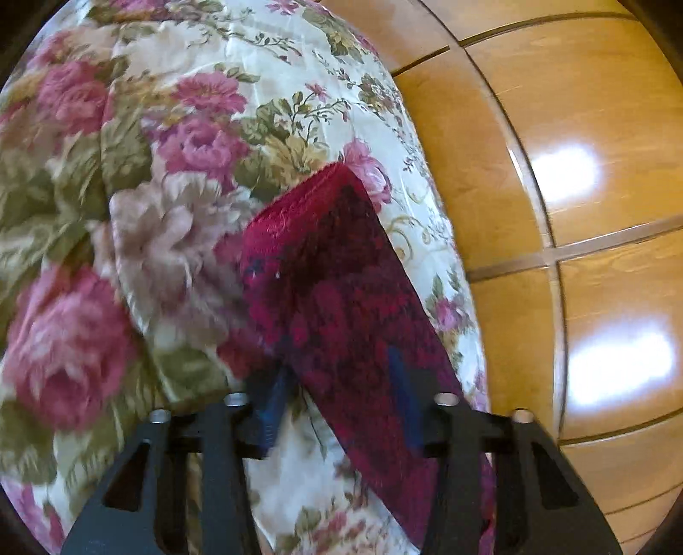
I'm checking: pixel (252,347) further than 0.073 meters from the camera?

Yes

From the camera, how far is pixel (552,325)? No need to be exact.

0.35 meters

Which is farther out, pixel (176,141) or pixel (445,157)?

Pixel (445,157)

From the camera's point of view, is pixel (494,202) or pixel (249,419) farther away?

Pixel (494,202)

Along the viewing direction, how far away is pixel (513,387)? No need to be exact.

0.42 meters

